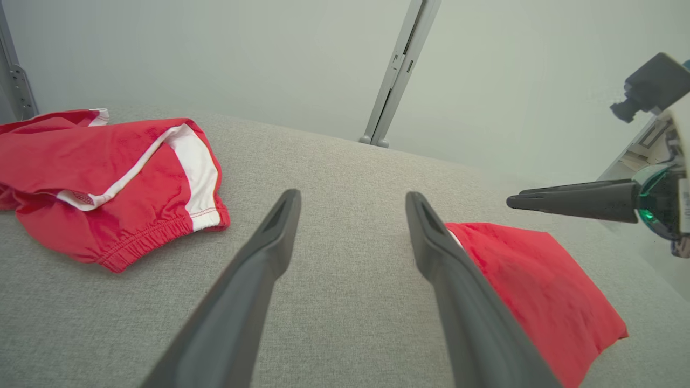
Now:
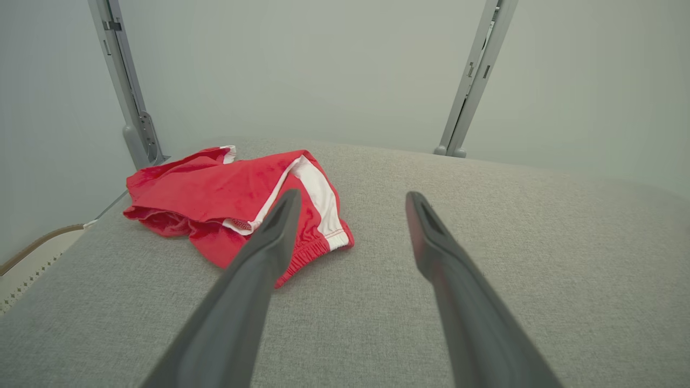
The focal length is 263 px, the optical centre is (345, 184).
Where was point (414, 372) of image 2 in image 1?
[271, 360]
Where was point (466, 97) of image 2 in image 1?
[390, 88]
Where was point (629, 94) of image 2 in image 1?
[528, 102]
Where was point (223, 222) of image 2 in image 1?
[58, 194]
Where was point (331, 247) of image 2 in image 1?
[195, 227]
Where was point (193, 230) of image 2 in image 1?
[20, 204]
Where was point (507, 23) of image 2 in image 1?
[430, 21]
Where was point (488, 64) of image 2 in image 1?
[412, 59]
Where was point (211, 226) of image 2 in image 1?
[44, 198]
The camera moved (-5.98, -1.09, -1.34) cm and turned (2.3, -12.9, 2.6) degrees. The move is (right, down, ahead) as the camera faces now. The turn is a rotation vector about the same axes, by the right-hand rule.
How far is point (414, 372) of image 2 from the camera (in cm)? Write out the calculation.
In image 1: (271, 360)
Lens distortion: small
Corrected for the turn = (271, 360) rotated by (-2.3, 12.9, -2.6) degrees = (339, 371)
Disparity in x = 339 - 414 = -75 px
Pixels from centre = 339 - 345 = -6 px
Depth = (focal length * move right - pixels from centre * move ahead) / disparity = (263 * (-5.98) - (-6) * (-1.34)) / (-75) = (-1572.74 - 8.04) / (-75) = -1580.78 / (-75) = 21.1 cm
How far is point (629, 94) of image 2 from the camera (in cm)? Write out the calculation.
In image 1: (528, 102)
Lens distortion: too large to triangulate
Estimated depth: about 74.0 cm
